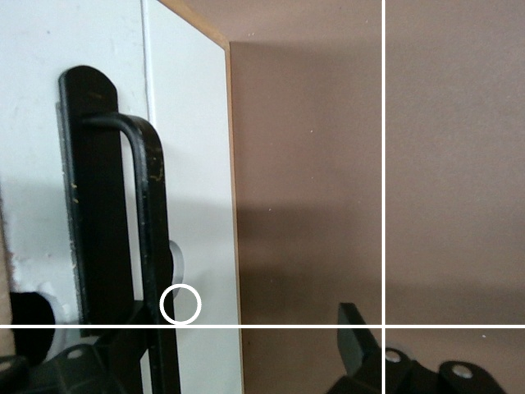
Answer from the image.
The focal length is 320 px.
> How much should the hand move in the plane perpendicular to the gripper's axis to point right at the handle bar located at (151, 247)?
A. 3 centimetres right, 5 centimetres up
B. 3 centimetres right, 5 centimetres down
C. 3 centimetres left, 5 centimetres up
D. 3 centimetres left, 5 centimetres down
C.
